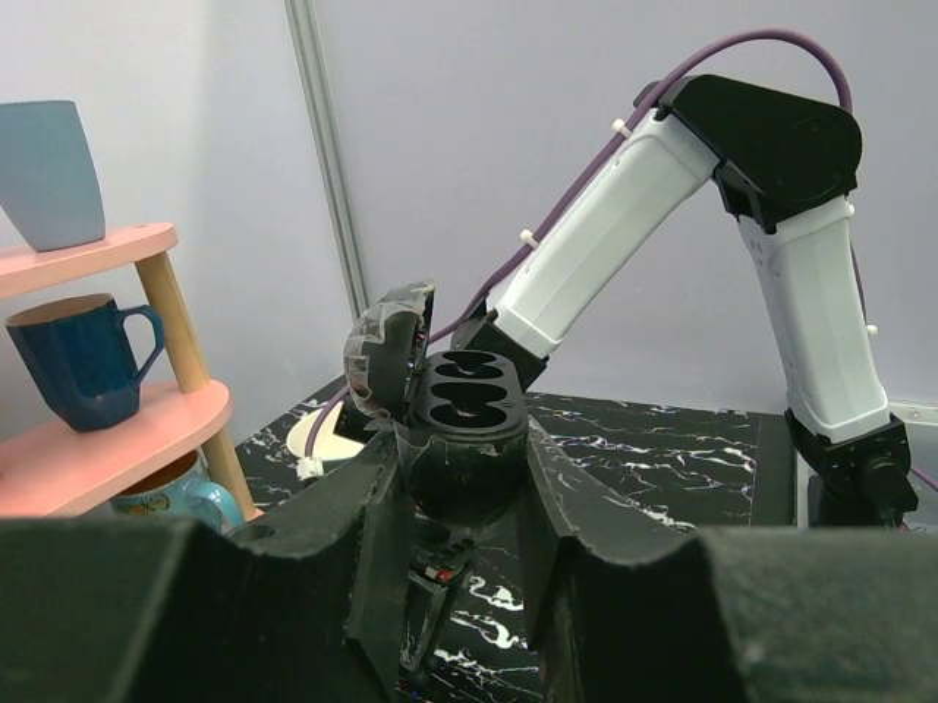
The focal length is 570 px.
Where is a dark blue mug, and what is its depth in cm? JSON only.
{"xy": [74, 343], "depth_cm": 48.0}
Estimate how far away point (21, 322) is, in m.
0.476
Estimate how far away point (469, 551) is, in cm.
47.3
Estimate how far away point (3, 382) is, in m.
0.590
